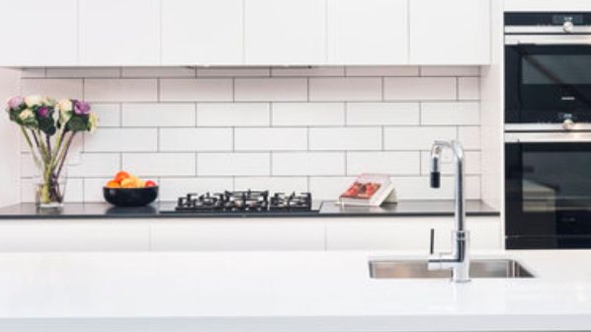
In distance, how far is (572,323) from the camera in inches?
63.2

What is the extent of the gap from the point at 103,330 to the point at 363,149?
8.82 ft

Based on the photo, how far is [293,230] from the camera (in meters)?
3.63

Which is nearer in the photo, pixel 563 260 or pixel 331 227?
pixel 563 260

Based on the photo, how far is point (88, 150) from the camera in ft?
14.0

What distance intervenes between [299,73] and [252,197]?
2.38 ft

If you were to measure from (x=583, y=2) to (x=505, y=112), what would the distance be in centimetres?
60

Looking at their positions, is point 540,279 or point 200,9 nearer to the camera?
point 540,279

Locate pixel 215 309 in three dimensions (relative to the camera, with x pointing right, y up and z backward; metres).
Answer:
(-0.16, -0.30, -1.70)

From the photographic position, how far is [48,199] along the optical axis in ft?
13.3

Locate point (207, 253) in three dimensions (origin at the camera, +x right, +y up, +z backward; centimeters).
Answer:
(-26, -26, -247)

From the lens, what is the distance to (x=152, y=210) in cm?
379

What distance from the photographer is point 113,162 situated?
428 centimetres

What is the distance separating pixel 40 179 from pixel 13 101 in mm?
474

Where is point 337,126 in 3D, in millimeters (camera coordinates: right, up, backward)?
(220, 202, -4218)

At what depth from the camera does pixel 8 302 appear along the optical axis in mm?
1805

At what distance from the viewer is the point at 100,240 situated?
3692mm

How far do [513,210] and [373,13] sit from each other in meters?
1.12

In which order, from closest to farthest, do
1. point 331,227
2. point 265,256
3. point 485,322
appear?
point 485,322, point 265,256, point 331,227

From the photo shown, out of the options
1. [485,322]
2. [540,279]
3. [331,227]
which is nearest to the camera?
[485,322]

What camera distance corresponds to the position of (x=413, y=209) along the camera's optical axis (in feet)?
12.1

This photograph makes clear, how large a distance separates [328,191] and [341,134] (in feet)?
0.98

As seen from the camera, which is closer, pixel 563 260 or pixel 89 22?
pixel 563 260
